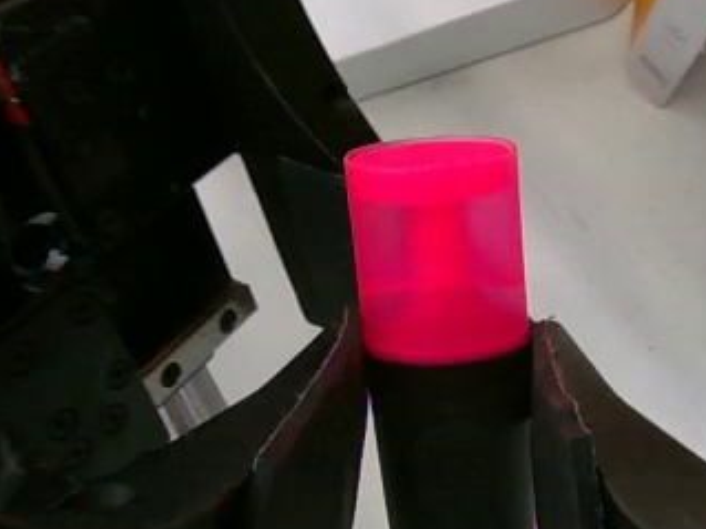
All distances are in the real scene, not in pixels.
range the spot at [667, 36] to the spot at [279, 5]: 6.5 in
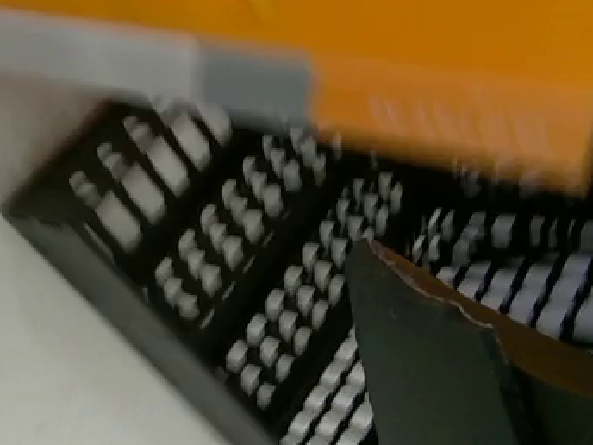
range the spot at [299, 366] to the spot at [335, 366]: 1.0 in
